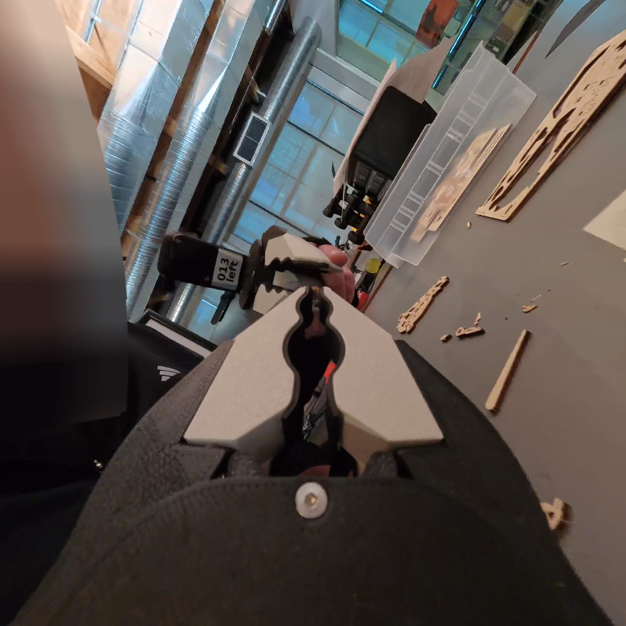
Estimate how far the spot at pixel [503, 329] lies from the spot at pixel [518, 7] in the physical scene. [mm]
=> About 6117mm
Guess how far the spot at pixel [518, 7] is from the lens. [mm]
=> About 3704mm
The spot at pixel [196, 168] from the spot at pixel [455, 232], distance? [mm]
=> About 3638mm
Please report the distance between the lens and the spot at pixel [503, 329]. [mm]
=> About 184mm
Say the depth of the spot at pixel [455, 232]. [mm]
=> About 372mm
